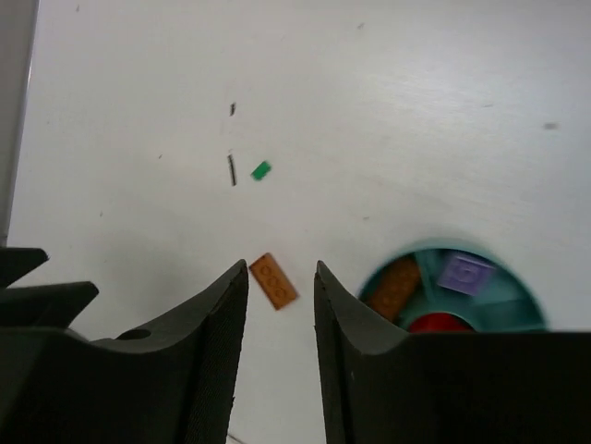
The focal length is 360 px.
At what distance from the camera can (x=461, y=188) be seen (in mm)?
356

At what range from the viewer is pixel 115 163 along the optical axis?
20.47 inches

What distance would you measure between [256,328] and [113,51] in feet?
1.411

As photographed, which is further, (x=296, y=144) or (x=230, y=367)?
(x=296, y=144)

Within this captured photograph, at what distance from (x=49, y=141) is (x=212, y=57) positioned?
32.2 centimetres

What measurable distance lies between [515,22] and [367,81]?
14.0 centimetres

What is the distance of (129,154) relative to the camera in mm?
509

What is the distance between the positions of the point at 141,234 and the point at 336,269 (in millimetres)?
288

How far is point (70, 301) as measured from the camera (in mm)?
275

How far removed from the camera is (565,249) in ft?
1.077

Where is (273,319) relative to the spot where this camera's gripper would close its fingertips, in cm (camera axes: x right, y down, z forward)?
(-2.1, 9.7, 29.9)

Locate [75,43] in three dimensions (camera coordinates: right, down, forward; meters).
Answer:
(-0.326, -0.272, 0.528)

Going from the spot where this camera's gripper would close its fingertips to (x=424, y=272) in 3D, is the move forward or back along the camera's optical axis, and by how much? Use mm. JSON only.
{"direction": "forward", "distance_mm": 156}

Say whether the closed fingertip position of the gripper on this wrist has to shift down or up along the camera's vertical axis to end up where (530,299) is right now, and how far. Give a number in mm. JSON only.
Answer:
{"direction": "down", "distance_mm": 51}

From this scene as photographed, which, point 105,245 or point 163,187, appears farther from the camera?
point 105,245

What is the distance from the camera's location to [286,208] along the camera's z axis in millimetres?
427

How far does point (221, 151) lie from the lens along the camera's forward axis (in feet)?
1.485

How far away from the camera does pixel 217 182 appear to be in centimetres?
45.9

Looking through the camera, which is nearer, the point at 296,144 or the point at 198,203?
the point at 296,144

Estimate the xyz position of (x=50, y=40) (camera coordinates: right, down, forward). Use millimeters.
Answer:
(-374, -285, 546)

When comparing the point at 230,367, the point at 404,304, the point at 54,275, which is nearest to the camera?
the point at 230,367

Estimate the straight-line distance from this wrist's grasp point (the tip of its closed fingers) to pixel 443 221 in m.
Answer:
0.267

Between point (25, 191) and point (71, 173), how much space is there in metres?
0.119

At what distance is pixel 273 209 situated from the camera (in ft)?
1.422

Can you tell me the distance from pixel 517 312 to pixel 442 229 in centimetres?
9.9

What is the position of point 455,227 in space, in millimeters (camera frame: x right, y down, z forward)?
(160, 0, 361)

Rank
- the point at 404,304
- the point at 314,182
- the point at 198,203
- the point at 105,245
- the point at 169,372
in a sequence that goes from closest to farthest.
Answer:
the point at 169,372 < the point at 404,304 < the point at 314,182 < the point at 198,203 < the point at 105,245
